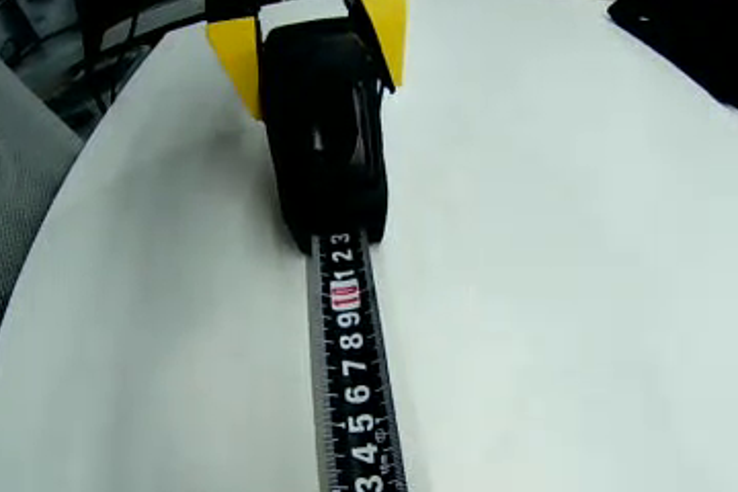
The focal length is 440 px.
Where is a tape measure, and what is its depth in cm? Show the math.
Location: (351, 372)
Opposite edges: (318, 417), (393, 407)
Size in the image = √((393 - 318)² + (417 - 407)²) = 76 px
True size ≈ 2.4 cm
Distance = focal length × true size / size in the image = 440 × 2.4 / 76 = 13.9 cm
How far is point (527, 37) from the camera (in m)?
0.330
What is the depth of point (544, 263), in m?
0.177
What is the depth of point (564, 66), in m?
0.293
